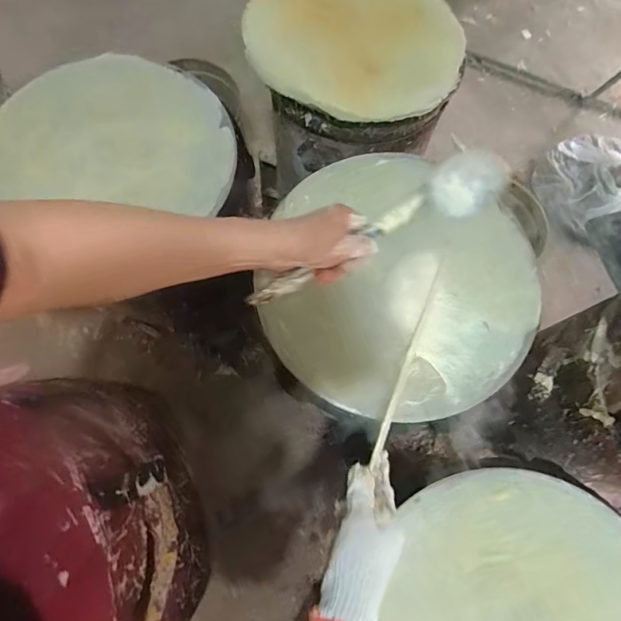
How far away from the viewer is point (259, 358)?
4.476 ft

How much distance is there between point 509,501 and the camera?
0.530m

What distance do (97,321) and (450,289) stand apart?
1.176 m

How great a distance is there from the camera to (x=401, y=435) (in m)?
1.013

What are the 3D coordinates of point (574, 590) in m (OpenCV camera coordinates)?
(0.311, 0.329, 0.501)

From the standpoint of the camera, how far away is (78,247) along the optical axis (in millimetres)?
320

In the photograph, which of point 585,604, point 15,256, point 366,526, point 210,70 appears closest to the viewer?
point 15,256

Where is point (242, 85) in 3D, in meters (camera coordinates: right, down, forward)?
(-0.274, -0.900, 1.704)

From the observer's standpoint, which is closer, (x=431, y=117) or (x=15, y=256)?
(x=15, y=256)

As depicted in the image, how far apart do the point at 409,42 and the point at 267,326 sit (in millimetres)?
597

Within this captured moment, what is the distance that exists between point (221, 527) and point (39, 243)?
121.8cm

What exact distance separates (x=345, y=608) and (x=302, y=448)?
1004 mm

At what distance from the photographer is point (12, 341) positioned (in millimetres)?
1323

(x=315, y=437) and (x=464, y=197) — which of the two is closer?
(x=464, y=197)

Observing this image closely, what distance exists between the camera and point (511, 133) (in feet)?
5.478

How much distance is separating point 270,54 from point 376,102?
202 millimetres

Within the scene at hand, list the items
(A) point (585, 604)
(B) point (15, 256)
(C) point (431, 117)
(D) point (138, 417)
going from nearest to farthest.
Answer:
(B) point (15, 256) → (A) point (585, 604) → (D) point (138, 417) → (C) point (431, 117)

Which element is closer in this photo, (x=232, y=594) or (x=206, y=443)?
(x=232, y=594)

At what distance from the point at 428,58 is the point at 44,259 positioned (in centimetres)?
73.5

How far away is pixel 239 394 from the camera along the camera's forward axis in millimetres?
1388

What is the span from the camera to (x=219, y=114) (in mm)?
680

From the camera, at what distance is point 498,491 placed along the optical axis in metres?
0.532

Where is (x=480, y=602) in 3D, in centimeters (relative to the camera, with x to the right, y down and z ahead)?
(19.6, 33.8, 49.3)
